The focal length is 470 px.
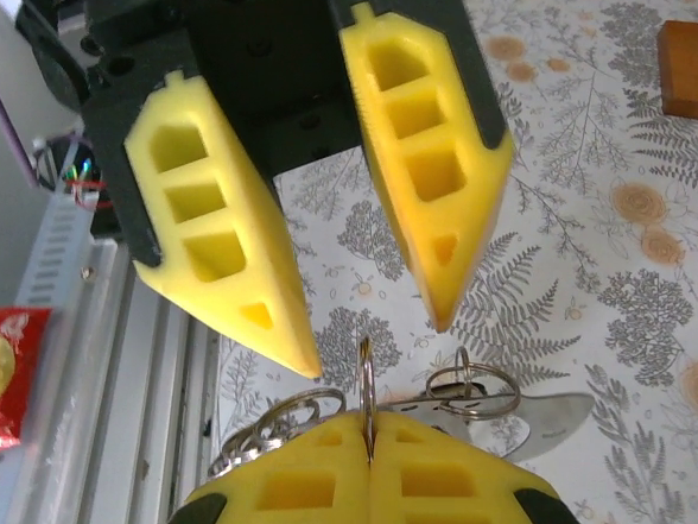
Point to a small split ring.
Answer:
[366,376]

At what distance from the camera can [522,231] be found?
345 mm

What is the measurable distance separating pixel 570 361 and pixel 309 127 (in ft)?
0.776

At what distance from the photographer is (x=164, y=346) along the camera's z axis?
1.052ft

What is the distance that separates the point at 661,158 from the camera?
0.371m

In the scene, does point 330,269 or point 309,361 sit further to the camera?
point 330,269

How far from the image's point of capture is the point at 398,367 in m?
0.297

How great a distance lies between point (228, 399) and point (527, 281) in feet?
0.711

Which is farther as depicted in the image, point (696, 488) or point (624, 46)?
point (624, 46)

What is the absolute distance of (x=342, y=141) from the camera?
0.494 ft

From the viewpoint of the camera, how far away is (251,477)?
69 mm

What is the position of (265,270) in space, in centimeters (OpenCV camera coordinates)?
(-1.6, 0.2, 9.0)

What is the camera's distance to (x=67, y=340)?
0.325 metres

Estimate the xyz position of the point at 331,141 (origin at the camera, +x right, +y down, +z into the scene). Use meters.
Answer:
(-0.005, -0.038, 0.149)

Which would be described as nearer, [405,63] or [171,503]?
[405,63]

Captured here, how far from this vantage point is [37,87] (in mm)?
484

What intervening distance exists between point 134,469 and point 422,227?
270 mm

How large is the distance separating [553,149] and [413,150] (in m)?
0.345
